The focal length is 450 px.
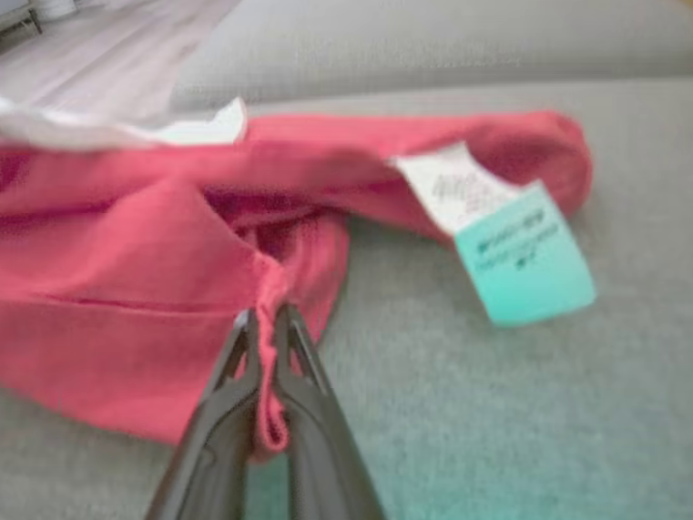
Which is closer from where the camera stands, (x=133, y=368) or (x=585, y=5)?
(x=133, y=368)

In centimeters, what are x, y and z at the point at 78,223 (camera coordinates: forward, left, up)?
(13.6, 8.8, 1.3)

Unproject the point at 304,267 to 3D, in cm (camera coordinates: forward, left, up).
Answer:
(12.9, 1.2, -0.2)

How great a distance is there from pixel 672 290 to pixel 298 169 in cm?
11.1

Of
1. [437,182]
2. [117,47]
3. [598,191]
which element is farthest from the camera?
[117,47]

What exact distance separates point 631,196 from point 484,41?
309 mm

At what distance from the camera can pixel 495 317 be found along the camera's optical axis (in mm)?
129

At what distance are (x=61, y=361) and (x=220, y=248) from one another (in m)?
0.053

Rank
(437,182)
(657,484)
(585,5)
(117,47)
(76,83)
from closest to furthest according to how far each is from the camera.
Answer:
(657,484) < (437,182) < (585,5) < (76,83) < (117,47)

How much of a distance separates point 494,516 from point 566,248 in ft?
0.211

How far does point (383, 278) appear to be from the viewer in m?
0.145

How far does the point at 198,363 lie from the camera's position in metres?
0.110

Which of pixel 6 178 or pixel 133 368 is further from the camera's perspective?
pixel 6 178

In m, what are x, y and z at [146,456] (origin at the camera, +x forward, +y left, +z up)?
(0.101, 0.049, -0.048)

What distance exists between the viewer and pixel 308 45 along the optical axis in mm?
459

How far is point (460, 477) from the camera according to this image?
10.0 cm

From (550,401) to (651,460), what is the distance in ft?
0.071

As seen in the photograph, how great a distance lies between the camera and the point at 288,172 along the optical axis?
5.36 inches

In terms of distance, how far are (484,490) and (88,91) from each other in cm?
182.9

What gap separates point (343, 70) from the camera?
43.9 centimetres

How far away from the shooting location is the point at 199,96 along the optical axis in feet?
1.481

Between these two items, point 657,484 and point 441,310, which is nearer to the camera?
point 657,484

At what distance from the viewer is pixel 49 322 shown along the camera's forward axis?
0.107 meters
